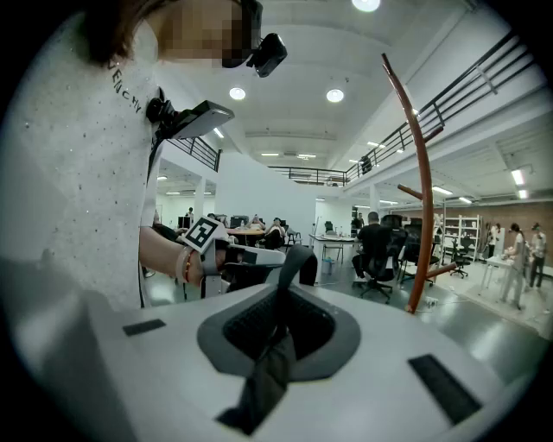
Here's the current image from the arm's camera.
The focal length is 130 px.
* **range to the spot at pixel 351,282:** 2.09 m
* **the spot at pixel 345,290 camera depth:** 1.86 m
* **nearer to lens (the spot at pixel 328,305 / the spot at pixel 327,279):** The spot at pixel 328,305
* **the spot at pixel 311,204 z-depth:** 4.59 m
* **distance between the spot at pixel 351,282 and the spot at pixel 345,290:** 0.33 m
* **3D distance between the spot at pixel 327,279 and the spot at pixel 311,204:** 2.86 m
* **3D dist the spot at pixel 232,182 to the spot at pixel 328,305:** 5.12 m
